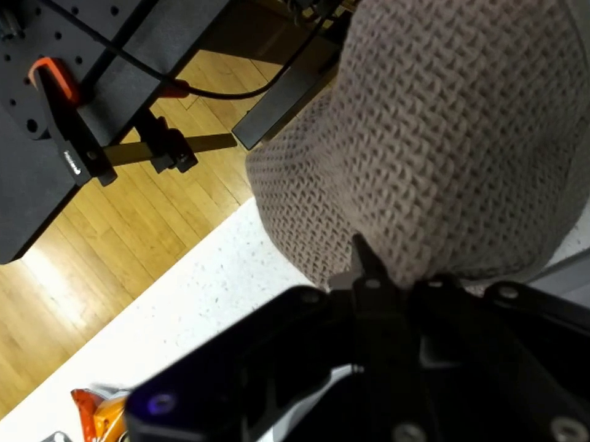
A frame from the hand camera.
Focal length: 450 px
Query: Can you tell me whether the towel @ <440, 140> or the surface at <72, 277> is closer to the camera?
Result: The towel @ <440, 140> is nearer the lens.
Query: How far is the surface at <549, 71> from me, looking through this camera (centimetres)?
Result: Close to 12.5 centimetres.
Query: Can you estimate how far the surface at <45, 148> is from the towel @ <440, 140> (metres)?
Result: roughly 0.378 metres
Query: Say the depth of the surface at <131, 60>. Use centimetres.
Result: That's 30.9 centimetres.
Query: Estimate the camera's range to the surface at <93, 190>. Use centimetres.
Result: I'd estimate 143.4 centimetres.
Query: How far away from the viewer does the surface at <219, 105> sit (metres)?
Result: Close to 1.227 metres.
